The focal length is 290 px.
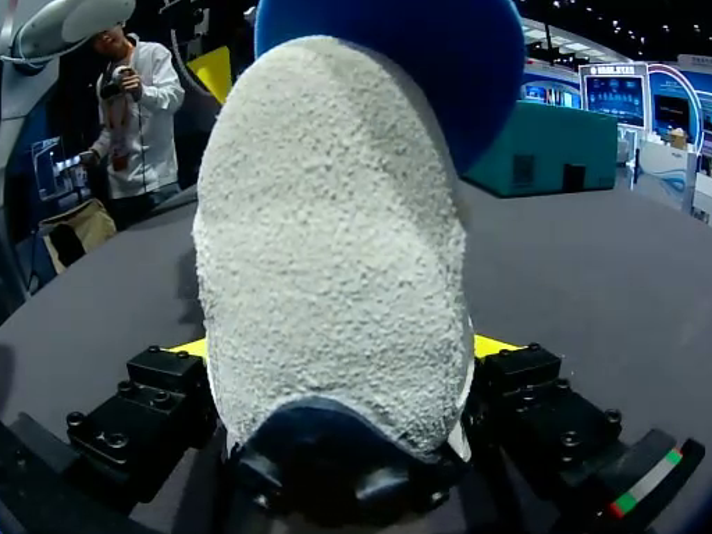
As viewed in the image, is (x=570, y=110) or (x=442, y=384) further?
(x=570, y=110)

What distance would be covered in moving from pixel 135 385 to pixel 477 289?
7.89 inches

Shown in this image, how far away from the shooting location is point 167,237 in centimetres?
33.6

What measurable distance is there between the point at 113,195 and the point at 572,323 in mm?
1540

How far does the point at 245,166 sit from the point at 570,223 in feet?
1.175

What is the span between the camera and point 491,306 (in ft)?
0.582

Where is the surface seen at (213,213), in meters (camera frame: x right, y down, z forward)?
(-0.033, -0.012, 0.061)

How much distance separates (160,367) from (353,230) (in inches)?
2.68

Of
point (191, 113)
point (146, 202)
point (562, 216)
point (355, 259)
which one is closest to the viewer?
point (355, 259)

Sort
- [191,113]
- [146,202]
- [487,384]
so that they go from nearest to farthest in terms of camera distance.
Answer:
[487,384] < [146,202] < [191,113]

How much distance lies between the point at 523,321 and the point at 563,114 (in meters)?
0.370

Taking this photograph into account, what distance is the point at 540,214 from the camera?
12.22 inches

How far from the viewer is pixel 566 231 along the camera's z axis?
0.261 metres

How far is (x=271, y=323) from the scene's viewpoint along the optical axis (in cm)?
5.7

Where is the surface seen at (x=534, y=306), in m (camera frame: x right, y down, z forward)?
(0.118, 0.030, 0.169)

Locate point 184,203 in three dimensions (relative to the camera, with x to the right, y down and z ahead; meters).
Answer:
(-0.336, -0.115, 0.498)

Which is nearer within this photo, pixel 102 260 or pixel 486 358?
pixel 486 358

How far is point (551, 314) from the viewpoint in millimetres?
158

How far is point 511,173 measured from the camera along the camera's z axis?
0.361 m

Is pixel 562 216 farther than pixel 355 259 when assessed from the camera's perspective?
Yes

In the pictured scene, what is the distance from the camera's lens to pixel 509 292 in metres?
0.188

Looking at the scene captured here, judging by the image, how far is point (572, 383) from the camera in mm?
110

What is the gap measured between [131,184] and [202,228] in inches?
53.53
